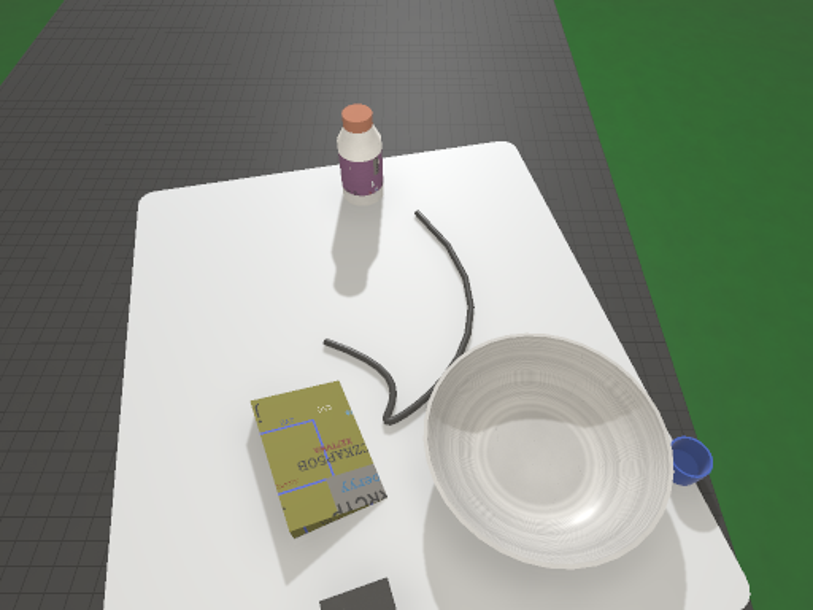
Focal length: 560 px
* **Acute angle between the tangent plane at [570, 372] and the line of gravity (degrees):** 44
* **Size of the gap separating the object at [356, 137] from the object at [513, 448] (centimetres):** 23.3
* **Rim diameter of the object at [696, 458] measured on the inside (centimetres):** 2.9
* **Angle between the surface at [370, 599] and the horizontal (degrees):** 0
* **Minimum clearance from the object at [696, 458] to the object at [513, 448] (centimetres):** 1.6
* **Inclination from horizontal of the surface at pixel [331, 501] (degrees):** 15
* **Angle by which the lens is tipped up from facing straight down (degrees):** 36
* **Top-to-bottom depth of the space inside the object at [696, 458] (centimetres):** 2.0
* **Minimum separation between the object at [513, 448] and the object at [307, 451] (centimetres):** 4.8
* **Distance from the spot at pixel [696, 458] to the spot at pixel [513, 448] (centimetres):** 14.4
